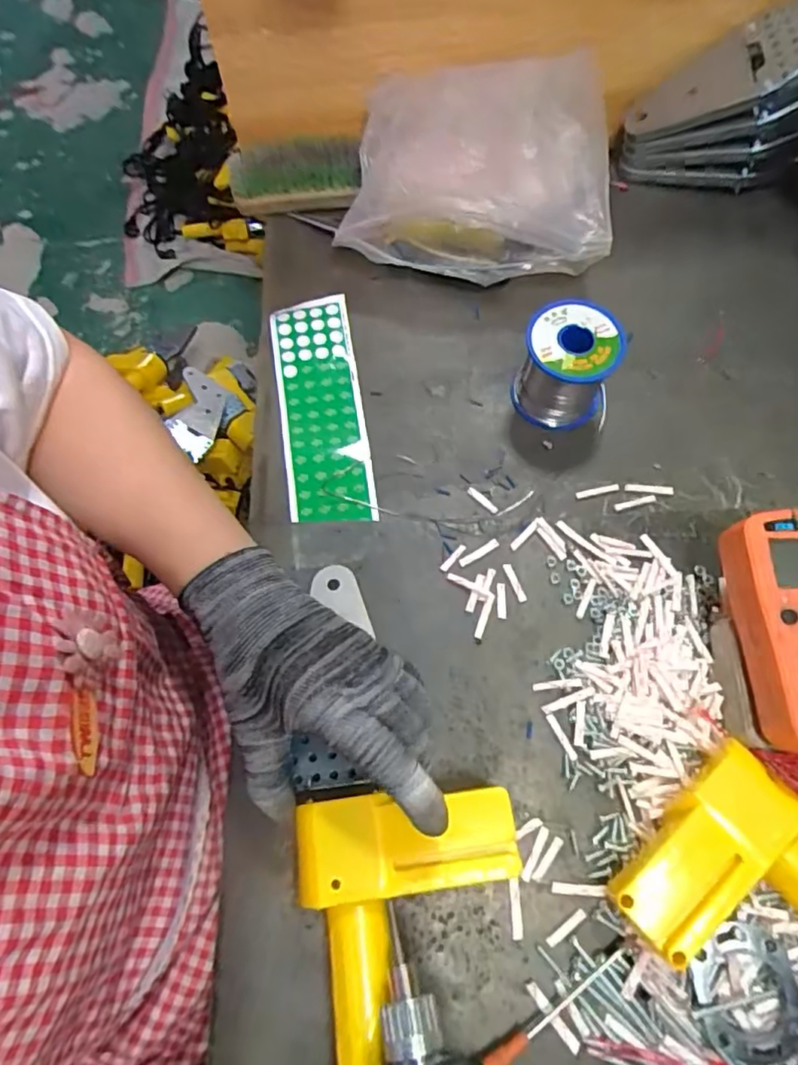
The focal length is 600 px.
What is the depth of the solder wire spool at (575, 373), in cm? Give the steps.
Opposite edges: (590, 302), (543, 429)
Actual size ≈ 9.6 cm
Size in the image = sqrt((590 - 543)^2 + (429 - 302)^2) = 135 px
Distance from the camera = focal length * actual size / size in the image = 600 * 9.6 / 135 = 42.7 cm
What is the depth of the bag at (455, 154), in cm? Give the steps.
Opposite edges: (335, 233), (612, 232)
Actual size ≈ 21.8 cm
Size in the image = sqrt((612 - 335)^2 + (233 - 232)^2) = 277 px
Distance from the camera = focal length * actual size / size in the image = 600 * 21.8 / 277 = 47.2 cm
